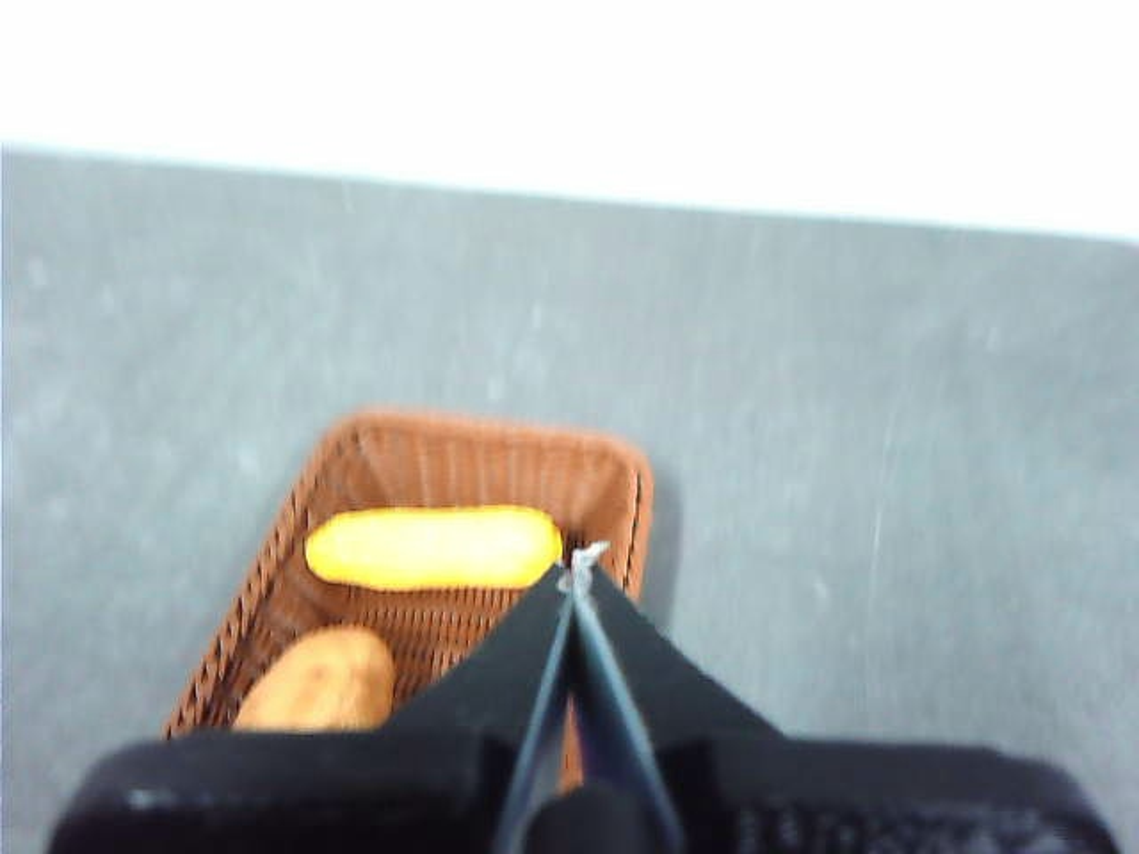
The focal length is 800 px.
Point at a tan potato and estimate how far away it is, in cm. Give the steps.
Pixel: (317, 680)
Opposite edges: (262, 677), (395, 677)
Apparent size = 395 - 262 = 133 px
Actual size ≈ 5.8 cm
Depth = focal length * actual size / apparent size = 800 * 5.8 / 133 = 34.9 cm
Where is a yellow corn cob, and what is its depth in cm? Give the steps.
Pixel: (431, 547)
Opposite edges: (305, 551), (561, 546)
Apparent size = sqrt((561 - 305)^2 + (551 - 546)^2) = 256 px
Actual size ≈ 13.3 cm
Depth = focal length * actual size / apparent size = 800 * 13.3 / 256 = 41.6 cm
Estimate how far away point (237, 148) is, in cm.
76.7
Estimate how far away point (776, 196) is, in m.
0.729
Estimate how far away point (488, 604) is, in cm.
44.5
